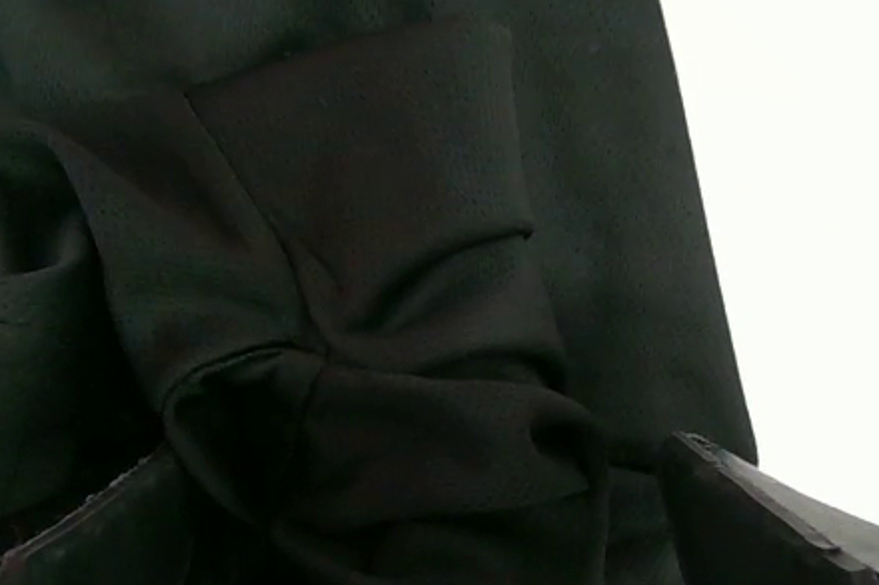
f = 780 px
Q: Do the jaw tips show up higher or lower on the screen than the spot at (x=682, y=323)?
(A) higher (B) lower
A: (B)
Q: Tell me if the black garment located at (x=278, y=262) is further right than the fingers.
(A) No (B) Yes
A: (A)
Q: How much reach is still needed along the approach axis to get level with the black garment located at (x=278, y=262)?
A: 1.7 centimeters.
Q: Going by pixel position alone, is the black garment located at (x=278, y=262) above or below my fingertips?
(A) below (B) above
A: (B)
